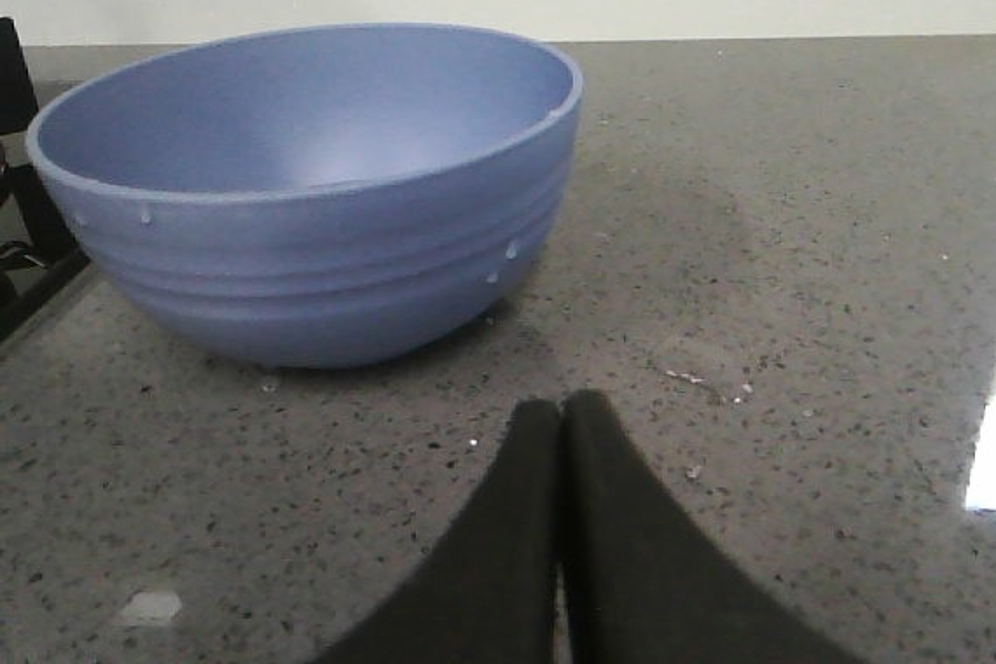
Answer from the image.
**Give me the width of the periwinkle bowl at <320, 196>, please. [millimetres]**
120 mm

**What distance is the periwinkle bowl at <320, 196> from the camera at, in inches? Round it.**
7 in

